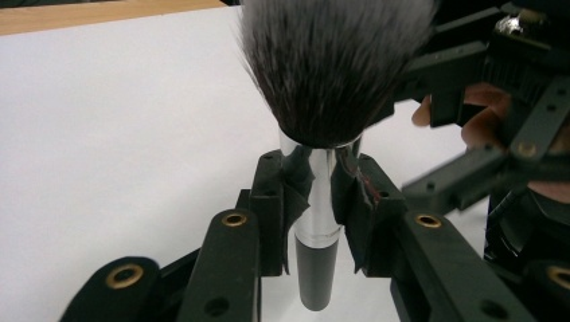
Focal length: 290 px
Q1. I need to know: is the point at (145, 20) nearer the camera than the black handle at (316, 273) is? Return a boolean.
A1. false

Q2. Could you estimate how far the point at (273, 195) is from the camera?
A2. 7.9 cm

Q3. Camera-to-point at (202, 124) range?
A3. 28.8 cm

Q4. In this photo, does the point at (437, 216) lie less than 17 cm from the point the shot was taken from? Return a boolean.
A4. true

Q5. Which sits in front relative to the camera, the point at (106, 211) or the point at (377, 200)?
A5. the point at (377, 200)

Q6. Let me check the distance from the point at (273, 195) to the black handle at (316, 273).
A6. 6.1 cm

